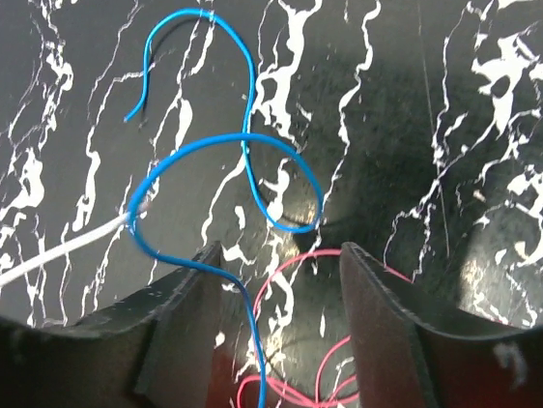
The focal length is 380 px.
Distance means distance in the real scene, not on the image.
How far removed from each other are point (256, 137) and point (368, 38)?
0.072 m

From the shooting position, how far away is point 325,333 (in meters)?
0.184

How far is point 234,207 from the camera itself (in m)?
0.204

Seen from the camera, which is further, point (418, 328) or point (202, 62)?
point (202, 62)

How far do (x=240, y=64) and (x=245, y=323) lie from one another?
138 mm

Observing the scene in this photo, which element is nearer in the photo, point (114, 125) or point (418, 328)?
point (418, 328)

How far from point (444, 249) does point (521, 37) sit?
94 millimetres

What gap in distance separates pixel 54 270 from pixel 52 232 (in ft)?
0.083

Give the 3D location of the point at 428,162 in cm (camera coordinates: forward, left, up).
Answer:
(16.5, -7.0, 1.8)

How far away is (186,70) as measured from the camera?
215 mm

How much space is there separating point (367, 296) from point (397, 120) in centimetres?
10.3

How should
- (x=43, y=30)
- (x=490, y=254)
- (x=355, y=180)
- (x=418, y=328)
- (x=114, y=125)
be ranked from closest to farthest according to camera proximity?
(x=418, y=328) → (x=490, y=254) → (x=355, y=180) → (x=114, y=125) → (x=43, y=30)

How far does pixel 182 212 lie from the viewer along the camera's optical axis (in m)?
0.217

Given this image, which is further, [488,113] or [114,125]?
[114,125]

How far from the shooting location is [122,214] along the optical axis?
234 millimetres

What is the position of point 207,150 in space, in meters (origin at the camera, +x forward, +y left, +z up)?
(0.210, 0.035, 0.030)

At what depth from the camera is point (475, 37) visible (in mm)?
158

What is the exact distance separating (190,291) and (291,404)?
127mm

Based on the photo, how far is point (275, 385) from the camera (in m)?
0.194

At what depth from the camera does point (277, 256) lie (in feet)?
0.636

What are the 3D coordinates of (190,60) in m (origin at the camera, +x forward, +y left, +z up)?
(0.215, 0.046, 0.081)

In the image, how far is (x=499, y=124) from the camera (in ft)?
0.506

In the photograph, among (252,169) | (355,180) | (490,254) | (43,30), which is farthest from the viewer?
(43,30)
